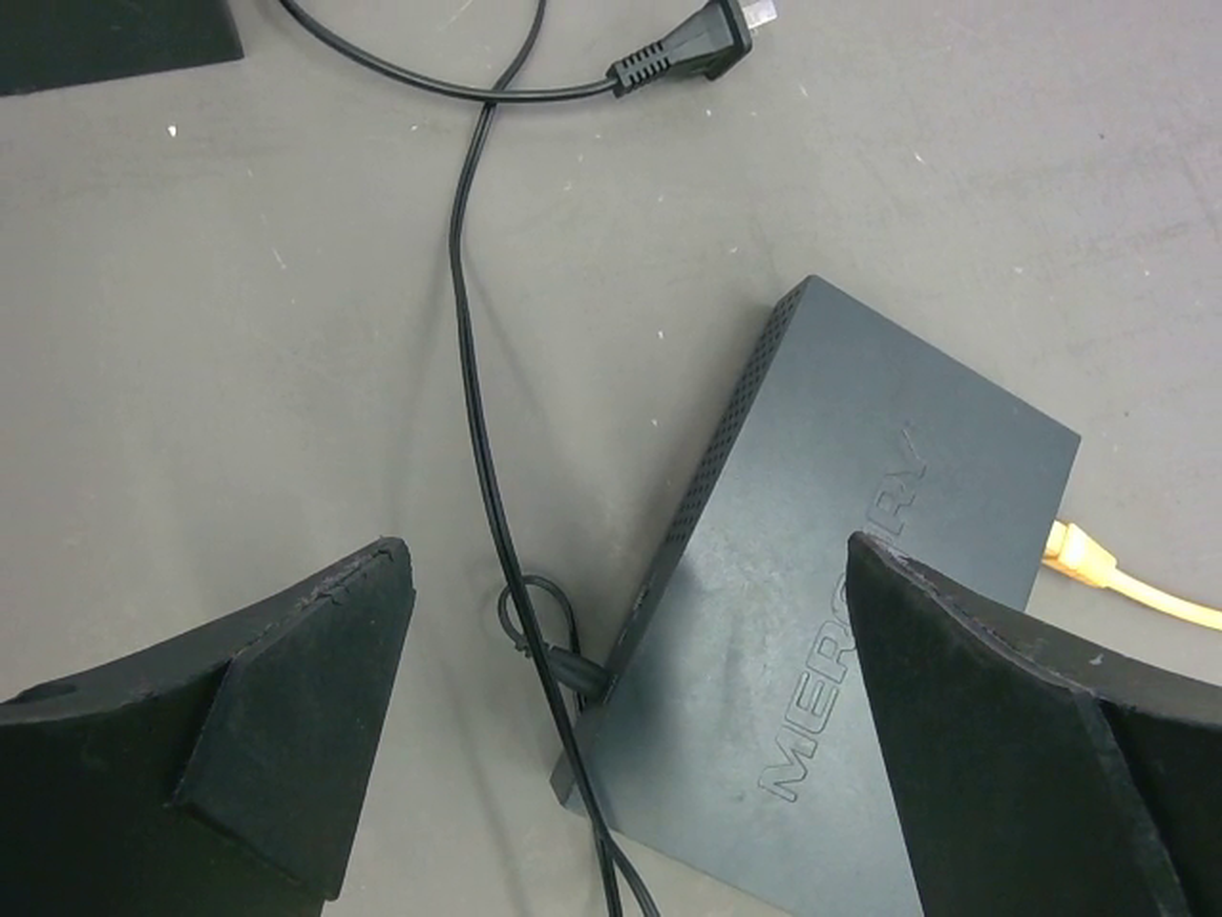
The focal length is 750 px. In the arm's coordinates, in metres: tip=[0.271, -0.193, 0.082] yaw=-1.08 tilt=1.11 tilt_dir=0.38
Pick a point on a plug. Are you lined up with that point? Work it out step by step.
Plug: at (711, 42)
Where the gripper would land if lowered straight down: (578, 577)
Gap right in the image ≈ 0.034 m
Gap up in the image ≈ 0.159 m
Image right, in the arm's axes = (cos(yaw), sin(yaw)) = (cos(-1.08), sin(-1.08)) = (0.471, -0.882)
Image up, in the arm's axes = (-sin(yaw), cos(yaw)) = (0.882, 0.471)
Move = gap right × image right + gap up × image up = 0.034 × (0.471, -0.882) + 0.159 × (0.882, 0.471) = (0.156, 0.045) m
New position = tip + move = (0.271, -0.193) + (0.156, 0.045) = (0.427, -0.148) m
Distance to move = √(0.156² + 0.045²) = 0.162 m
Lined up (within 0.02 m)? 0.162 ≥ 0.02, so no
